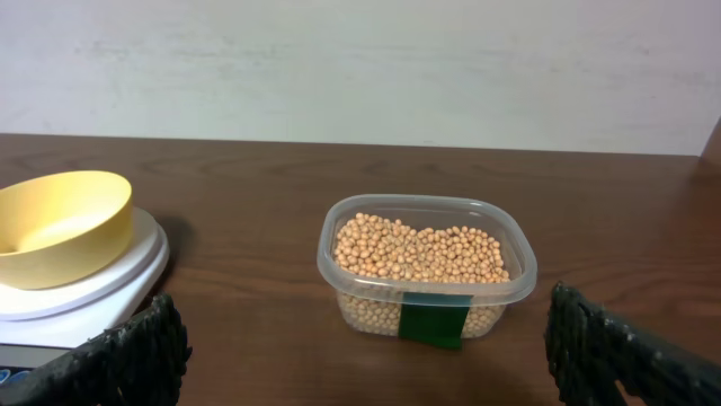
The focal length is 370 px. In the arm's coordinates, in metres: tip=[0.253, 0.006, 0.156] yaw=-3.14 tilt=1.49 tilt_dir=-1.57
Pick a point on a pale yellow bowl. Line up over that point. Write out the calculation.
Pale yellow bowl: pixel (65, 210)
Spot straight below the gripper: below the image
Gap right in the image ≈ -0.269 m
Gap up in the image ≈ 0.218 m
Image right, in the arm's axes = (cos(yaw), sin(yaw)) = (cos(-3.14), sin(-3.14)) = (-1.000, -0.002)
Image up, in the arm's axes = (-sin(yaw), cos(yaw)) = (0.002, -1.000)
Move = gap right × image right + gap up × image up = -0.269 × (-1.000, -0.002) + 0.218 × (0.002, -1.000) = (0.269, -0.217) m
New position = tip + move = (0.253, 0.006) + (0.269, -0.217) = (0.522, -0.211) m
Length of the move = √(0.269² + (-0.217)²) = 0.346 m
Lined up to begin with (within 0.02 m)? 0.346 ≥ 0.02, so no
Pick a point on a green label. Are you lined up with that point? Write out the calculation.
Green label: pixel (432, 323)
Spot straight below the gripper: below the image
Gap right in the image ≈ 0.055 m
Gap up in the image ≈ 0.128 m
Image right, in the arm's axes = (cos(yaw), sin(yaw)) = (cos(-3.14), sin(-3.14)) = (-1.000, -0.002)
Image up, in the arm's axes = (-sin(yaw), cos(yaw)) = (0.002, -1.000)
Move = gap right × image right + gap up × image up = 0.055 × (-1.000, -0.002) + 0.128 × (0.002, -1.000) = (-0.055, -0.128) m
New position = tip + move = (0.253, 0.006) + (-0.055, -0.128) = (0.198, -0.122) m
Length of the move = √((-0.055)² + (-0.128)²) = 0.139 m
Lined up (within 0.02 m)? 0.139 ≥ 0.02, so no
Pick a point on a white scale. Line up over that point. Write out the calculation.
White scale: pixel (53, 317)
Spot straight below the gripper: below the image
Gap right in the image ≈ -0.232 m
Gap up in the image ≈ 0.129 m
Image right, in the arm's axes = (cos(yaw), sin(yaw)) = (cos(-3.14), sin(-3.14)) = (-1.000, -0.002)
Image up, in the arm's axes = (-sin(yaw), cos(yaw)) = (0.002, -1.000)
Move = gap right × image right + gap up × image up = -0.232 × (-1.000, -0.002) + 0.129 × (0.002, -1.000) = (0.232, -0.129) m
New position = tip + move = (0.253, 0.006) + (0.232, -0.129) = (0.485, -0.123) m
Length of the move = √(0.232² + (-0.129)²) = 0.265 m
Lined up to begin with (within 0.02 m)? 0.265 ≥ 0.02, so no
